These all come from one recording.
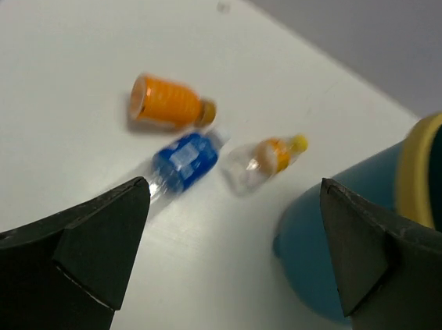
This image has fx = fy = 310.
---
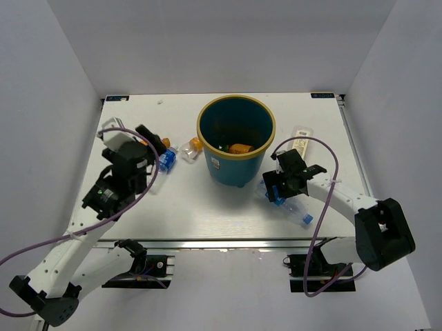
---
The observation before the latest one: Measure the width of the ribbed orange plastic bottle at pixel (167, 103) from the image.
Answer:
Around 0.06 m
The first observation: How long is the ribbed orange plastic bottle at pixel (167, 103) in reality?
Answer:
Around 0.12 m
